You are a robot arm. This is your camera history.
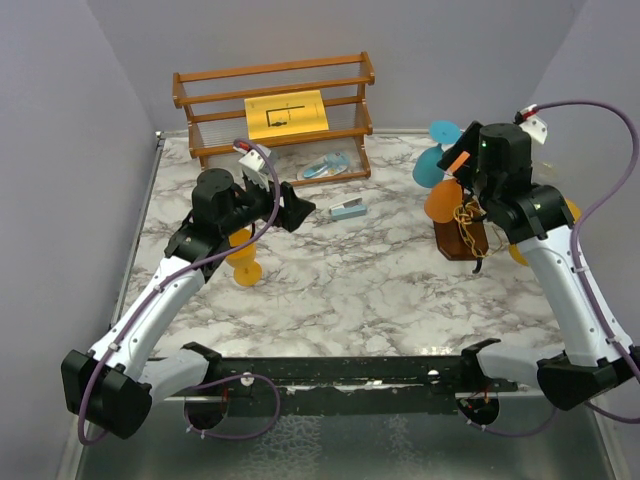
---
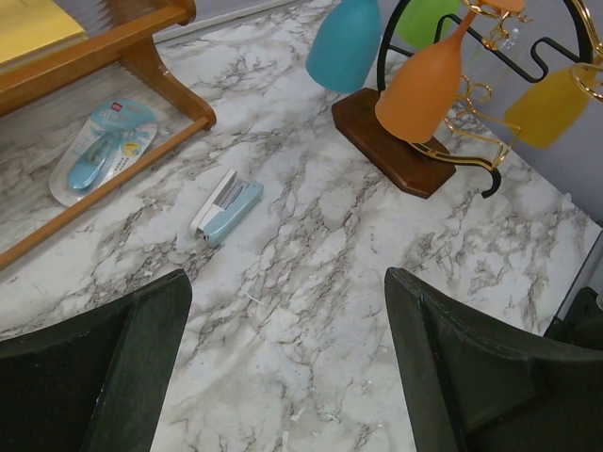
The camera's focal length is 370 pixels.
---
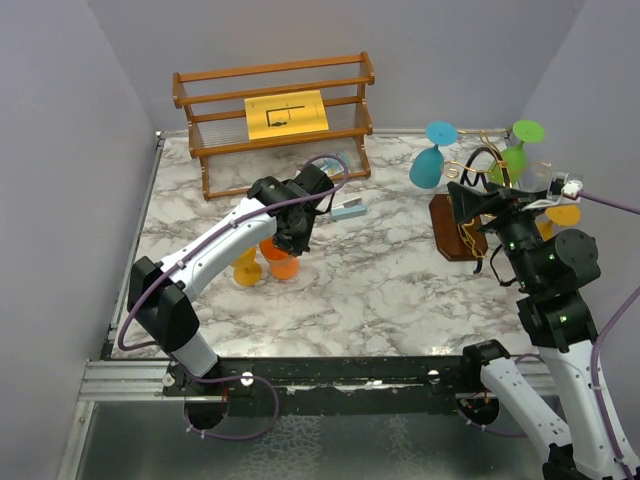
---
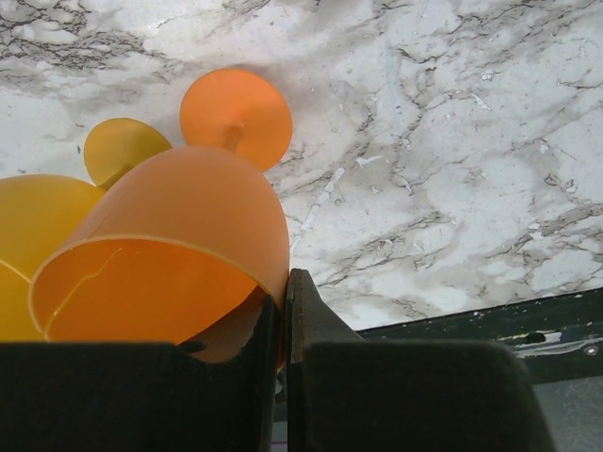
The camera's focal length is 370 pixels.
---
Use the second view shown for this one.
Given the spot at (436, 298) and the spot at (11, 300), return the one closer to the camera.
the spot at (436, 298)
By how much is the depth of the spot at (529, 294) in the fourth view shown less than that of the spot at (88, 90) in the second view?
15.4 cm
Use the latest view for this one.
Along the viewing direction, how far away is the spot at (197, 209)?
11.0 cm
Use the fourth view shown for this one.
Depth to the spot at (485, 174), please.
28.0 cm
